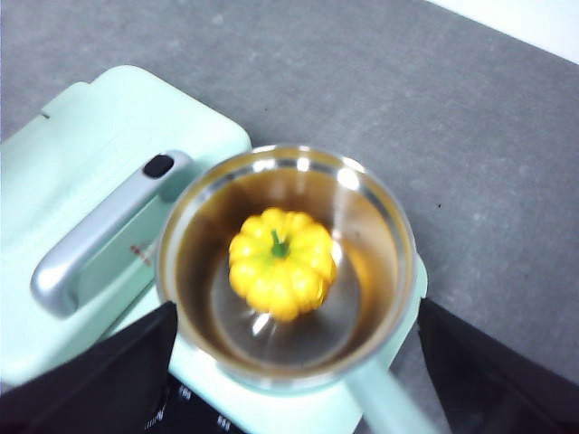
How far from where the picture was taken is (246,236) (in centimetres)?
28.9

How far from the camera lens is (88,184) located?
12.67 inches

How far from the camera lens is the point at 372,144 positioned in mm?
459

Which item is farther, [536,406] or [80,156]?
[80,156]

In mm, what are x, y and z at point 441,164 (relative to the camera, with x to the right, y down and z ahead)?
(158, -57, 448)

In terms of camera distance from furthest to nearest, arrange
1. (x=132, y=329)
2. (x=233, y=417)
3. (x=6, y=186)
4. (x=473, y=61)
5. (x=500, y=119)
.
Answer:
(x=473, y=61) > (x=500, y=119) > (x=6, y=186) > (x=233, y=417) > (x=132, y=329)

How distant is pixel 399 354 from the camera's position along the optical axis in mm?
355

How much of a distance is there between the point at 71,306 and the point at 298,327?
0.504ft

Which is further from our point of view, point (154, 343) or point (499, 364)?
point (154, 343)

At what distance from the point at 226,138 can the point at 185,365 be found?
0.182 m

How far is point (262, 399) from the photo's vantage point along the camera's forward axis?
0.935ft

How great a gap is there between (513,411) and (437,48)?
53.9 cm

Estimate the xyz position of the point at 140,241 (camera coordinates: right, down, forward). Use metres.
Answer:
(-0.115, 0.019, 0.301)

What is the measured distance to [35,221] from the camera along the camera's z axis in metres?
0.305

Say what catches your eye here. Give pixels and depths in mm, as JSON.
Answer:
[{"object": "steamer", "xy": [364, 294], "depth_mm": 295}]

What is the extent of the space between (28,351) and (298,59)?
42.0 centimetres

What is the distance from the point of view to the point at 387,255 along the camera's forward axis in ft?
0.859

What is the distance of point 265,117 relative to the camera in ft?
1.551
